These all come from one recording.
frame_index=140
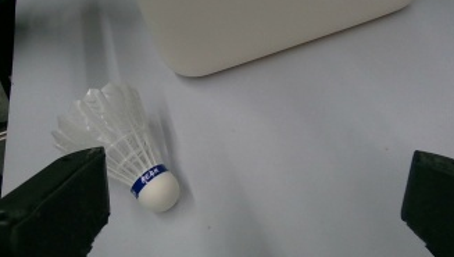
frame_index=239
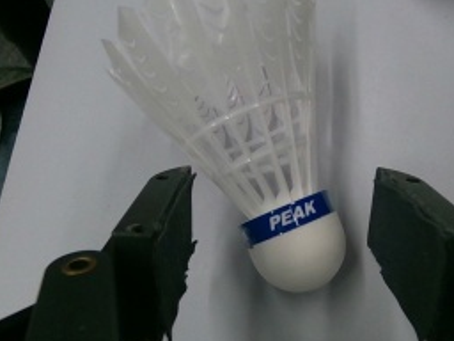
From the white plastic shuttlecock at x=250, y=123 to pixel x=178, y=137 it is 0.019 m.
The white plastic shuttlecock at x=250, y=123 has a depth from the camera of 0.090 m.
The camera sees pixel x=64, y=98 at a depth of 0.157 m.
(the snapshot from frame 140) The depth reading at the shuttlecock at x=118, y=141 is 0.177 m.
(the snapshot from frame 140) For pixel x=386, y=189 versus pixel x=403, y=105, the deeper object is pixel x=403, y=105.
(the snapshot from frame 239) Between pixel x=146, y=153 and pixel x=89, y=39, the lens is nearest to pixel x=146, y=153.
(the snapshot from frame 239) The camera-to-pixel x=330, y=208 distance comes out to 0.098 m.
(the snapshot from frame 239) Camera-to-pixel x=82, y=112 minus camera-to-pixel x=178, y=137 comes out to 0.055 m.
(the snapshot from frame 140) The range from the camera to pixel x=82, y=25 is 0.334 m.
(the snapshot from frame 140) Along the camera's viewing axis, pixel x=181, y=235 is 0.180 m out.
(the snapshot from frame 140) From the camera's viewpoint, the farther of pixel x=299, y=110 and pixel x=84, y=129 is pixel x=299, y=110.
